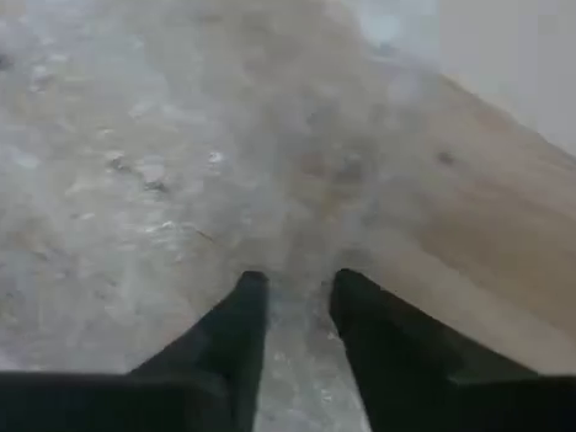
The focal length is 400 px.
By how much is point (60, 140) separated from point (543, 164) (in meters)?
0.12

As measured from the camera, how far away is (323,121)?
0.323ft

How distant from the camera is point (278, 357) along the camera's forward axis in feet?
0.34

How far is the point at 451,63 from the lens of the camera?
0.10 m

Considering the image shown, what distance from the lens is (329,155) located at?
99 millimetres

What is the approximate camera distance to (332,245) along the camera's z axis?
0.10m

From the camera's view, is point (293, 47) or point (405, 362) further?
point (293, 47)

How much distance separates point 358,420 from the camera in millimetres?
105

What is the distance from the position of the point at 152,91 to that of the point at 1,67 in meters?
0.04

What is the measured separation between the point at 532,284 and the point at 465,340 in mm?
41

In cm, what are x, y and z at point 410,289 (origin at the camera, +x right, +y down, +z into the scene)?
(3.0, 1.8, 10.1)

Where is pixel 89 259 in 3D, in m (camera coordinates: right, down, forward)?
(-0.054, 0.012, 0.106)

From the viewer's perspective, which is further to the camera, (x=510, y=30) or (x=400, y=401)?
(x=510, y=30)

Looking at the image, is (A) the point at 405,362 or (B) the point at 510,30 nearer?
(A) the point at 405,362

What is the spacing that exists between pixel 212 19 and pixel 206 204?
0.05 meters

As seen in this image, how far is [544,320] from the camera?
9.9 centimetres

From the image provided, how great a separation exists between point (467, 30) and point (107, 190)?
9.6cm

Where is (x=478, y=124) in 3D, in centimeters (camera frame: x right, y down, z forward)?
(4.4, -2.1, 9.6)

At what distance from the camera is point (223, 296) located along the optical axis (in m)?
0.10

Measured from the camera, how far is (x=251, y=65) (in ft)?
0.32

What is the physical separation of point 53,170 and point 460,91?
10.5 centimetres
